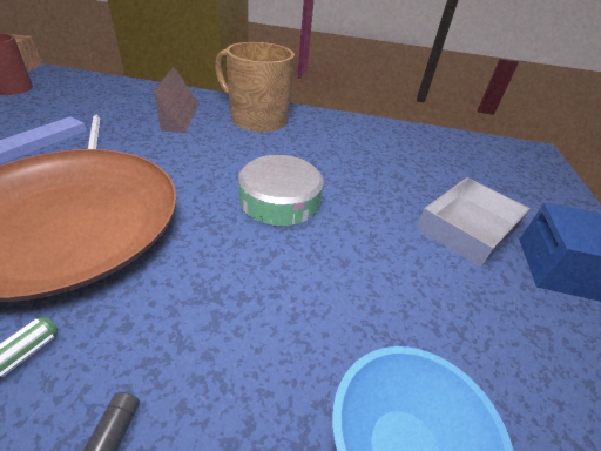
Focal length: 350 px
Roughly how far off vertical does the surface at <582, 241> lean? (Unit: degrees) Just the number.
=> 90
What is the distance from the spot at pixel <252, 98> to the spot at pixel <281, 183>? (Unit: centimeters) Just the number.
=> 18
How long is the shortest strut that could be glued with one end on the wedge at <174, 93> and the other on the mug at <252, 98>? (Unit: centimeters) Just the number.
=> 4
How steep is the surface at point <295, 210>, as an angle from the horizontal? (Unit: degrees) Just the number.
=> 90
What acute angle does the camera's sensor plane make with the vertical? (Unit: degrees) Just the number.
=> 41
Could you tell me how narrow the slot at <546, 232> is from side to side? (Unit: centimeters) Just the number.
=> 1
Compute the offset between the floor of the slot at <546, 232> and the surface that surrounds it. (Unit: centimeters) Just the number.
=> 1
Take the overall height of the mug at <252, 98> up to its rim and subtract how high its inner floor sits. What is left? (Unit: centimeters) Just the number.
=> 8
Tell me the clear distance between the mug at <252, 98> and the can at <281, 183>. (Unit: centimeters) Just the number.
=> 12
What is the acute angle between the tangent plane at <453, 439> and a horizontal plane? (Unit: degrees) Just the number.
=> 47
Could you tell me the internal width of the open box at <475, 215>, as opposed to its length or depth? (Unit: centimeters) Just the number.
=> 7
